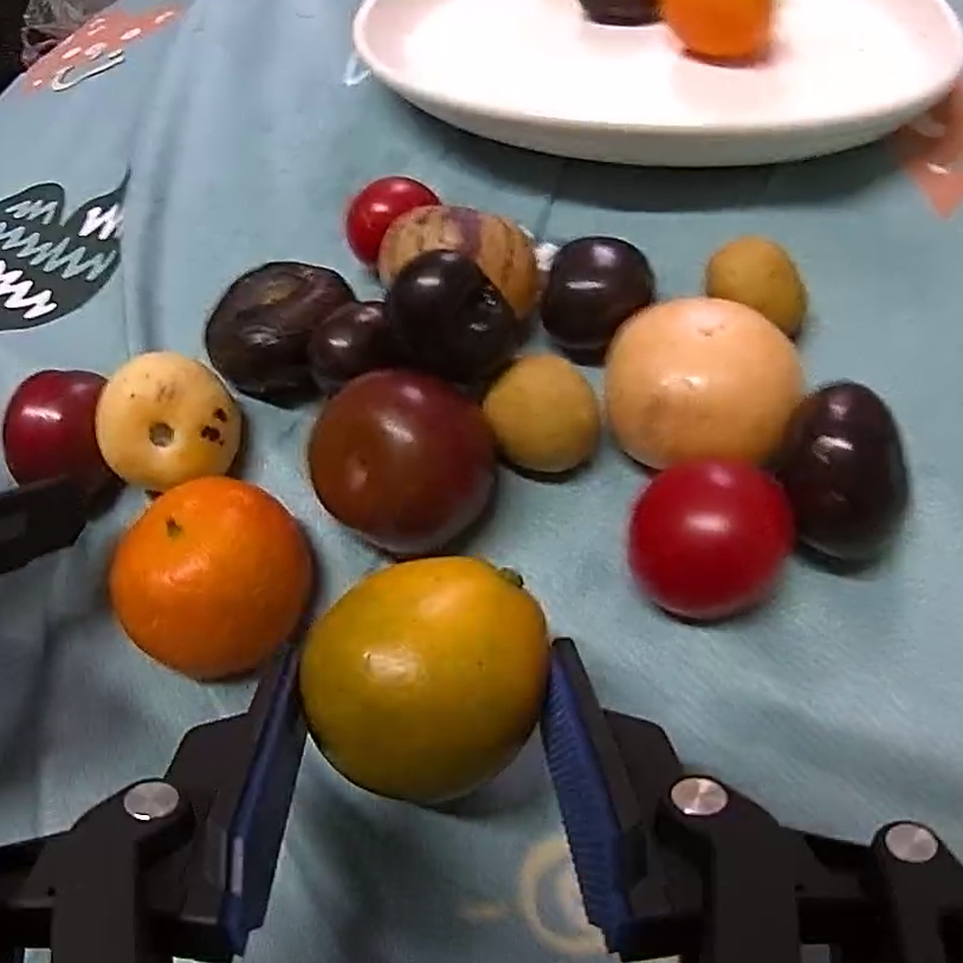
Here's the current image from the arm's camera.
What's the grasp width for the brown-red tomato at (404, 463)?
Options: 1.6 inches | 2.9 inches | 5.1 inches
1.6 inches
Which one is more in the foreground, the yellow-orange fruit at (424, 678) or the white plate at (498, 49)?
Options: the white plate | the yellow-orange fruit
the yellow-orange fruit
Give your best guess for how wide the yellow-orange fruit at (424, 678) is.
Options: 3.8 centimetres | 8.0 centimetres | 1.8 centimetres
3.8 centimetres
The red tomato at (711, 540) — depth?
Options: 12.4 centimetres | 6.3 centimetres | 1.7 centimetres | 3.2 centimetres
12.4 centimetres
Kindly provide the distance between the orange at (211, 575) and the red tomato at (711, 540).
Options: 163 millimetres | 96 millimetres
96 millimetres
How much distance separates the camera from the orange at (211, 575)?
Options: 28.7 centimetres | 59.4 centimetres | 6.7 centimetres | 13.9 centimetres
13.9 centimetres
